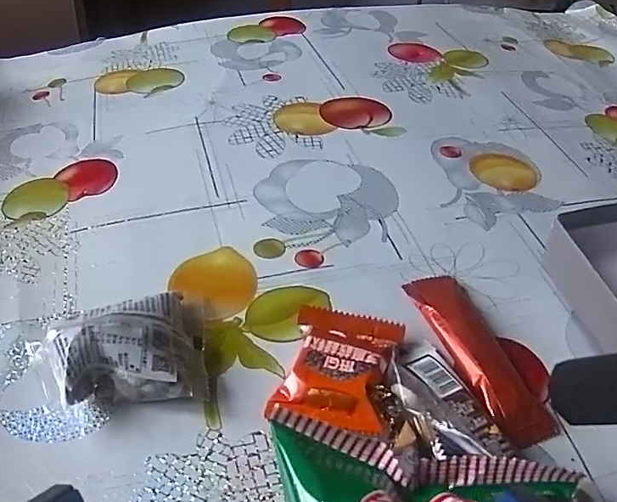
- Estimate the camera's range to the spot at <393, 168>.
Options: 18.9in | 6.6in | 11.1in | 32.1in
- 18.9in
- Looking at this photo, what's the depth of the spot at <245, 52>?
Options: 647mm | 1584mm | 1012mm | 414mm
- 647mm
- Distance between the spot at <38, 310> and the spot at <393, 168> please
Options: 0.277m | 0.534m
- 0.277m
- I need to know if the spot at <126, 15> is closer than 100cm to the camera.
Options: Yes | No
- No
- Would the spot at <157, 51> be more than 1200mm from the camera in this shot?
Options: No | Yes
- No
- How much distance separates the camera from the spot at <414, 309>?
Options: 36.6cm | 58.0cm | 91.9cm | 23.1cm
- 36.6cm
